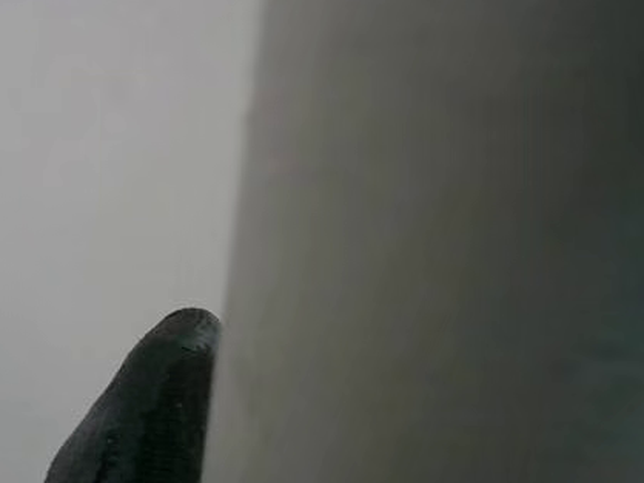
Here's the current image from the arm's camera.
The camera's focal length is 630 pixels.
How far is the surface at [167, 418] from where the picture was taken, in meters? The surface at [167, 418] sits about 0.068 m away.
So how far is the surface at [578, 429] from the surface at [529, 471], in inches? Estimated: 0.9 in.
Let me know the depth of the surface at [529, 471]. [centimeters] It's roughly 14.6 cm from the lens.
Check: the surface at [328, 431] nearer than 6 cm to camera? No.
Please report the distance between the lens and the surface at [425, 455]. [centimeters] The camera is 13.2 cm from the surface at [425, 455].
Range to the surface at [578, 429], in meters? Roughly 0.161 m.
